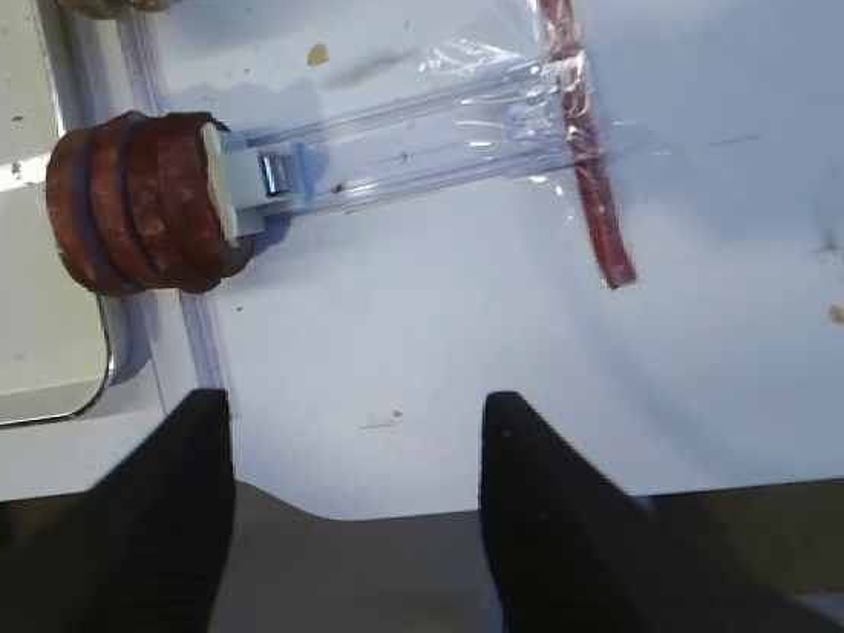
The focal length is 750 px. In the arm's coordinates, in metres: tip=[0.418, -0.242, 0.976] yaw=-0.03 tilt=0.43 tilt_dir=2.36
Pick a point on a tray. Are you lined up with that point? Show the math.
Tray: pixel (8, 345)
Going straight down, the gripper lands at: (494, 273)
Error right in the image ≈ -0.215 m
Error up in the image ≈ -0.041 m
Image right, in the arm's axes = (cos(yaw), sin(yaw)) = (cos(-0.03), sin(-0.03)) = (1.000, -0.030)
Image up, in the arm's axes = (-sin(yaw), cos(yaw)) = (0.030, 1.000)
Move = error right × image right + error up × image up = -0.215 × (1.000, -0.030) + (-0.041) × (0.030, 1.000) = (-0.216, -0.035) m
Target = tip + move = (0.418, -0.242) + (-0.216, -0.035) = (0.202, -0.277) m
Distance to move = √((-0.216)² + (-0.035)²) = 0.219 m
Lined up (within 0.02 m)? 0.219 ≥ 0.02, so no
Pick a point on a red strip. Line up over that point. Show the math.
Red strip: pixel (618, 268)
Going straight down, the gripper lands at: (494, 273)
Error right in the image ≈ 0.043 m
Error up in the image ≈ 0.003 m
Image right, in the arm's axes = (cos(yaw), sin(yaw)) = (cos(-0.03), sin(-0.03)) = (1.000, -0.030)
Image up, in the arm's axes = (-sin(yaw), cos(yaw)) = (0.030, 1.000)
Move = error right × image right + error up × image up = 0.043 × (1.000, -0.030) + 0.003 × (0.030, 1.000) = (0.043, 0.002) m
Target = tip + move = (0.418, -0.242) + (0.043, 0.002) = (0.461, -0.240) m
Distance to move = √(0.043² + 0.002²) = 0.043 m
Lined up already (within 0.02 m)? 0.043 ≥ 0.02, so no
